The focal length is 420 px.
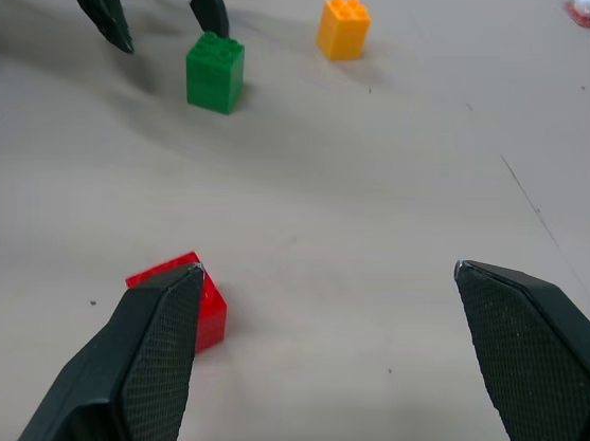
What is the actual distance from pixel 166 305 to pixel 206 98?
23.4 centimetres

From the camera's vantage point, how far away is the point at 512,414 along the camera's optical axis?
7.7 centimetres

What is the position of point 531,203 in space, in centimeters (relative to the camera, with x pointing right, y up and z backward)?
(17.2, 1.2, -30.4)

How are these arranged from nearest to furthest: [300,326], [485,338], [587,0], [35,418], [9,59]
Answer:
[35,418] < [485,338] < [300,326] < [9,59] < [587,0]

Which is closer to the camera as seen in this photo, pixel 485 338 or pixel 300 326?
pixel 485 338

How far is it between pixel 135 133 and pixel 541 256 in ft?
0.898

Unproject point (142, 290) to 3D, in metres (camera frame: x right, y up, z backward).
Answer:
(-0.028, -0.013, -0.076)

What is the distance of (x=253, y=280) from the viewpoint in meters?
0.217

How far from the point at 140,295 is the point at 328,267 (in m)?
0.163

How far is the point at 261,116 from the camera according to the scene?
301 mm

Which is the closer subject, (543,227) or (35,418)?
(35,418)

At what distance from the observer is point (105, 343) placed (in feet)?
0.211

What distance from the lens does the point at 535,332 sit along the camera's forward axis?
0.229 feet

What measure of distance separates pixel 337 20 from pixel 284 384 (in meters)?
0.288

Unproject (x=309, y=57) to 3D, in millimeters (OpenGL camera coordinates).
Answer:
(13, 141, -362)

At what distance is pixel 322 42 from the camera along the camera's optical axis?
14.51 inches

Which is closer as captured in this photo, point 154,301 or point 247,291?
point 154,301

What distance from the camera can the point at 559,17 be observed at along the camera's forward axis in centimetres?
54.1

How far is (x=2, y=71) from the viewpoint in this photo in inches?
11.00

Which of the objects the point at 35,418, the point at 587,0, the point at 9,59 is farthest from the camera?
the point at 587,0

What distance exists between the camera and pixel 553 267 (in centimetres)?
26.5

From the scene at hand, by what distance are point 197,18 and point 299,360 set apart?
27.3 cm

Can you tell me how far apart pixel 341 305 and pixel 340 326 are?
12mm
